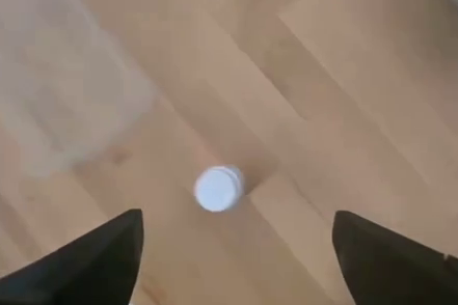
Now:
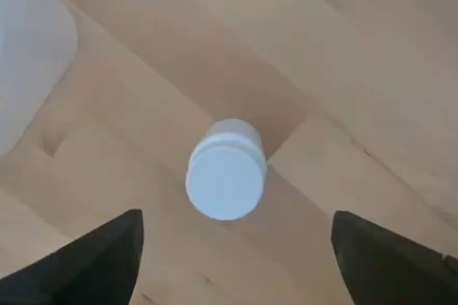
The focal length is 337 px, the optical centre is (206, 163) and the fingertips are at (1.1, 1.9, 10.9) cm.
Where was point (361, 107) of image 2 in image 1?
[307, 170]
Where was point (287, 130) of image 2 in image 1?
[261, 176]
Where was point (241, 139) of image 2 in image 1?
[230, 172]
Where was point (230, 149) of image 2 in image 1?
[222, 173]
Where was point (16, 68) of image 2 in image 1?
[110, 109]
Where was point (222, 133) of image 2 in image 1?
[220, 166]
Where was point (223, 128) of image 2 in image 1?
[222, 165]
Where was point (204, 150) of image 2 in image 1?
[206, 168]
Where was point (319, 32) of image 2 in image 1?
[286, 121]
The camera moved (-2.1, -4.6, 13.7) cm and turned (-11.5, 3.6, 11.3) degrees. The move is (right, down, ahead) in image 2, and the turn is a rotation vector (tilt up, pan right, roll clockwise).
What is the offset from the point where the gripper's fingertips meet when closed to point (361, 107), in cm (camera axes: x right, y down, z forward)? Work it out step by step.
In image 1: (307, 170)
Lens distortion: small
Corrected for the turn = (307, 170) rotated by (11.5, -3.6, -11.3) degrees = (279, 84)
Shift in x = 279 - 361 = -82 px
Pixels from centre = 279 - 206 = 73 px
Depth = (focal length * move right - pixels from centre * move ahead) / shift = (337 * (-2.1) - 73 * 13.7) / (-82) = (-707.7 - 1000.1) / (-82) = -1707.8 / (-82) = 20.8 cm
Right of the camera = (x - centre x) * depth / focal length = (361 - 206) * 20.8 / 337 = 9.6 cm
Down from the camera = (y - centre y) * depth / focal length = (107 - 163) * 20.8 / 337 = -3.5 cm
From the fingertips = (right, down, depth) - fingertips = (9.6, -3.5, 20.8) - (1.1, 1.9, 10.9) = (8.5, -5.4, 9.9) cm
Between the fingers? no
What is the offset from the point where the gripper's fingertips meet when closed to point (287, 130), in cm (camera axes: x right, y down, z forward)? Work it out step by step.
In image 1: (261, 176)
Lens distortion: small
Corrected for the turn = (261, 176) rotated by (11.5, -3.6, -11.3) degrees = (235, 99)
Shift in x = 235 - 287 = -52 px
Pixels from centre = 235 - 206 = 29 px
Depth = (focal length * move right - pixels from centre * move ahead) / shift = (337 * (-2.1) - 29 * 13.7) / (-52) = (-707.7 - 397.3) / (-52) = -1105 / (-52) = 21.2 cm
Right of the camera = (x - centre x) * depth / focal length = (287 - 206) * 21.2 / 337 = 5.1 cm
Down from the camera = (y - centre y) * depth / focal length = (130 - 163) * 21.2 / 337 = -2.1 cm
From the fingertips = (right, down, depth) - fingertips = (5.1, -2.1, 21.2) - (1.1, 1.9, 10.9) = (4.0, -4.0, 10.3) cm
Between the fingers? no
